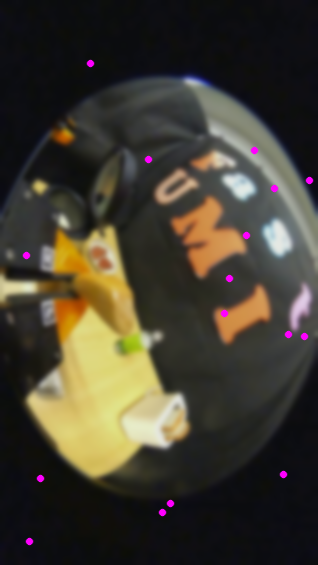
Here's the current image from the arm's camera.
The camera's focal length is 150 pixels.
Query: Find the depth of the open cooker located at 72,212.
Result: The camera is separated from the open cooker located at 72,212 by 34.4 cm.
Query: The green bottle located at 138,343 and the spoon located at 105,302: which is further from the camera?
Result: Out of the green bottle located at 138,343 and the spoon located at 105,302, the one further from the camera is the green bottle.
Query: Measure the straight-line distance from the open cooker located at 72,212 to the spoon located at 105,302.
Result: Taking depth into account, the open cooker located at 72,212 and the spoon located at 105,302 are 45.9 cm apart.
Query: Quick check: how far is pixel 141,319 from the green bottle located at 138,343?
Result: The distance separating pixel 141,319 and the green bottle located at 138,343 is roughly 31.1 cm.
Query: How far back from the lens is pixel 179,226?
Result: Relative to the camera, pixel 179,226 sits at a depth of 67.8 cm.
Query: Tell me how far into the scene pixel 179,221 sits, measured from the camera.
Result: The distance from the camera to pixel 179,221 comes out to 68.2 cm.
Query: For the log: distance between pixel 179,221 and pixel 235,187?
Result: Straight-line distance, pixel 179,221 to pixel 235,187: 42.0 cm.
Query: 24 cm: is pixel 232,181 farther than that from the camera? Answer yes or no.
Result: yes
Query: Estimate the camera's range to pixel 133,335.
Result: In this image, the depth of pixel 133,335 is roughly 43.7 cm.
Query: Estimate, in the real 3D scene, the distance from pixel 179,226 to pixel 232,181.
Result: distance from pixel 179,226 to pixel 232,181 is roughly 45.2 cm
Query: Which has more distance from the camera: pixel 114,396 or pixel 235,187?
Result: Of pixel 235,187 and pixel 114,396, the one with the larger depth is pixel 235,187.
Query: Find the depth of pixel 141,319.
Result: The distance from the camera to pixel 141,319 comes out to 71.2 cm.
